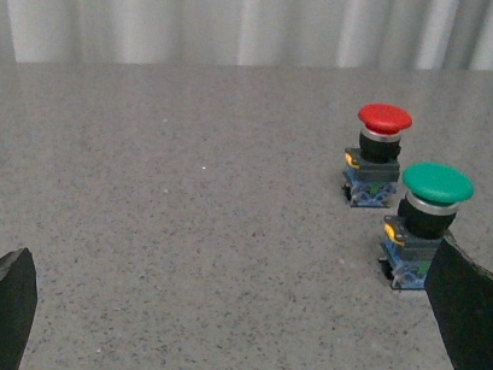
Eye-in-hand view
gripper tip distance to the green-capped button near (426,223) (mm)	222
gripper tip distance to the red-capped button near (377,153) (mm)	295
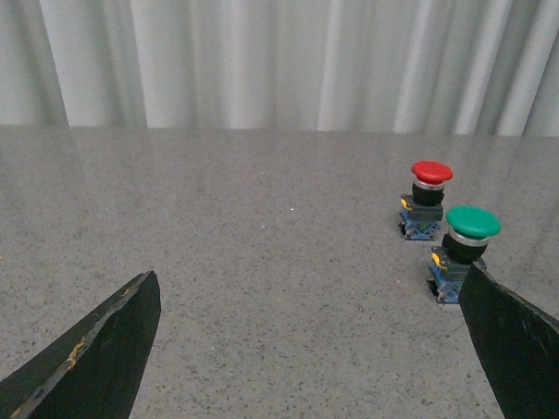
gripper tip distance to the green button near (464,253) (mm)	225
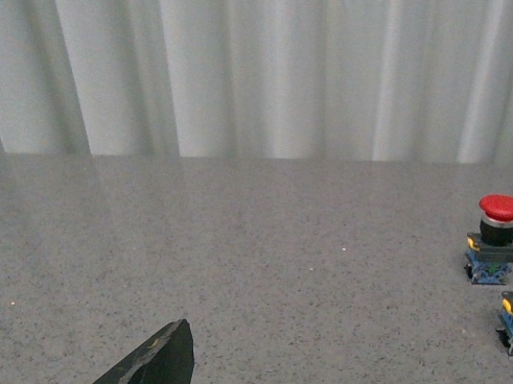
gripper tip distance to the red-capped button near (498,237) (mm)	296
